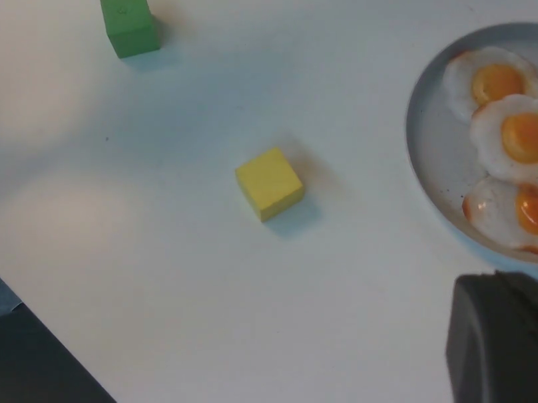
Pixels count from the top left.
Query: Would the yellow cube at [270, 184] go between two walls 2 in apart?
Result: Yes
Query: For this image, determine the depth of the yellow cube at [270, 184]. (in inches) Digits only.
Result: 16.2
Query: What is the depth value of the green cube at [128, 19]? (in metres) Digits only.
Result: 0.461
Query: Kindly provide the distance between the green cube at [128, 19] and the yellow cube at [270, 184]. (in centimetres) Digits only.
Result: 17.2
